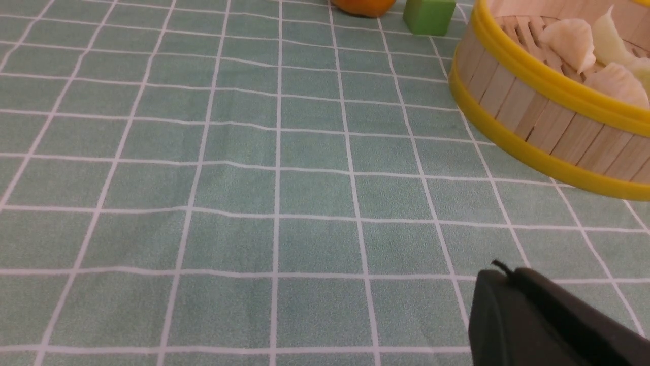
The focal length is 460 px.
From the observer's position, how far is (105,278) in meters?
0.221

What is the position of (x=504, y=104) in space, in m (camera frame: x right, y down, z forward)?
(0.125, -0.060, 0.328)

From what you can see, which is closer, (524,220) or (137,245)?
(137,245)

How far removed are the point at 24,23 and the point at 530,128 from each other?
39.3 cm

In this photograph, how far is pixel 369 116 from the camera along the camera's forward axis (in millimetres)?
344

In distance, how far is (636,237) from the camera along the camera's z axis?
0.973 ft

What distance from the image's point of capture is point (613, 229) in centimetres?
29.9

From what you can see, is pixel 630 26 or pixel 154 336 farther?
pixel 630 26

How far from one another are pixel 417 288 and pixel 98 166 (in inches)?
7.68

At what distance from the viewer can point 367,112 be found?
34.7 centimetres

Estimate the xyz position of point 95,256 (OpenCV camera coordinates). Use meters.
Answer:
(-0.115, 0.034, 0.228)

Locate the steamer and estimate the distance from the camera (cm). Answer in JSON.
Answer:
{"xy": [528, 117], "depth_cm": 31.6}

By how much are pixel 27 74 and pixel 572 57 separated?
41.8 cm

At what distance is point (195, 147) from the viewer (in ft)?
0.961

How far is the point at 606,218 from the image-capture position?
30.5cm

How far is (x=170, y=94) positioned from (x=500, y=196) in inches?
9.36

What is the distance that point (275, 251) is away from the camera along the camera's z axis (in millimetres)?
246

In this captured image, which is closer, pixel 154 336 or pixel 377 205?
pixel 154 336
